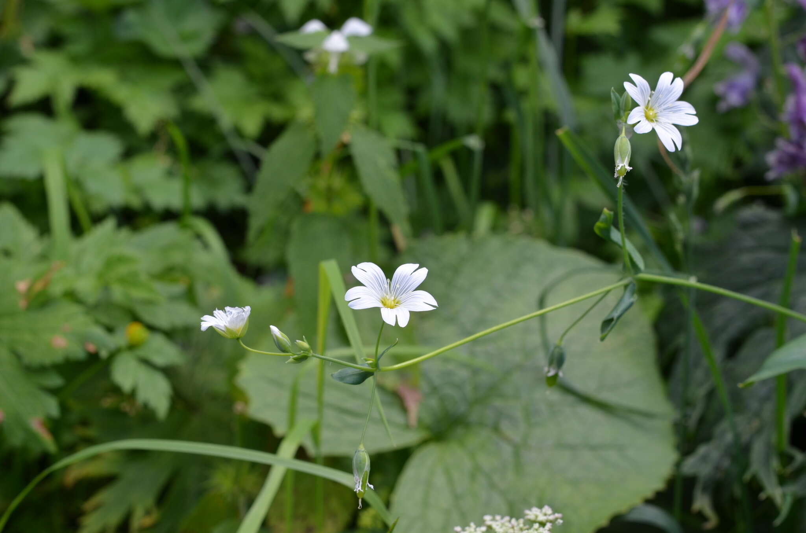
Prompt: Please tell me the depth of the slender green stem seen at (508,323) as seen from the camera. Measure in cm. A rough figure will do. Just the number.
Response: 20

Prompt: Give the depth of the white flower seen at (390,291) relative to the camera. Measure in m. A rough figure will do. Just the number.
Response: 0.20

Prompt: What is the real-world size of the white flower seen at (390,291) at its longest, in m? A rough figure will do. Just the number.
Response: 0.02

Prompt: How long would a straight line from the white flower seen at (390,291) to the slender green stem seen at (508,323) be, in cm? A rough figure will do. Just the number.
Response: 3

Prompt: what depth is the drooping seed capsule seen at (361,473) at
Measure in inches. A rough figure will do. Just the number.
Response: 7

